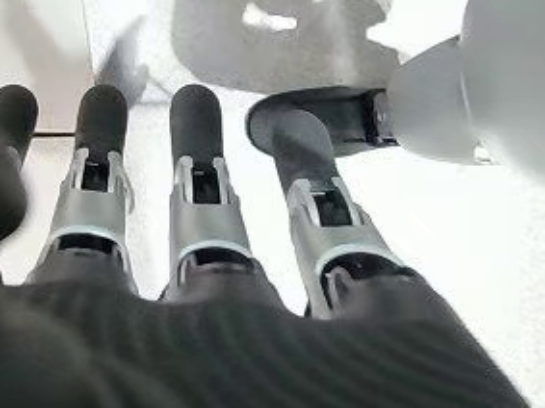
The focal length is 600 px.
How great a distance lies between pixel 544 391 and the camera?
62.1 cm

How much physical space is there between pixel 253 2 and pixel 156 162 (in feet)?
0.61

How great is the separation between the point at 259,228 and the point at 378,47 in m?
0.20

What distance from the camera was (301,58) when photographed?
59.8 cm

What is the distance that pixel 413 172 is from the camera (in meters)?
0.61

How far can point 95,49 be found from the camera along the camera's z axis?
22.52 inches

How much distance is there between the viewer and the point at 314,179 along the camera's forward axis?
4.39 inches

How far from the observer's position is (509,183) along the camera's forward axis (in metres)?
0.62

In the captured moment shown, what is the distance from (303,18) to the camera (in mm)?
596

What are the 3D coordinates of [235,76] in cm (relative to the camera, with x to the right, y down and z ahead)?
(-3.0, -12.2, 59.0)

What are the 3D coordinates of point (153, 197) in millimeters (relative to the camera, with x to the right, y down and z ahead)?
(-110, -4, 584)

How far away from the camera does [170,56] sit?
58.2cm

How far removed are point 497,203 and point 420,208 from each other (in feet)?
0.20

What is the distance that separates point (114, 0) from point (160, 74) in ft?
0.30

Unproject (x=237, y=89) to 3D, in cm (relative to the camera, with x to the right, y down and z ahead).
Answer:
(-2.8, -10.9, 59.1)

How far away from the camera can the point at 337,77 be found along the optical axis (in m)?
0.60
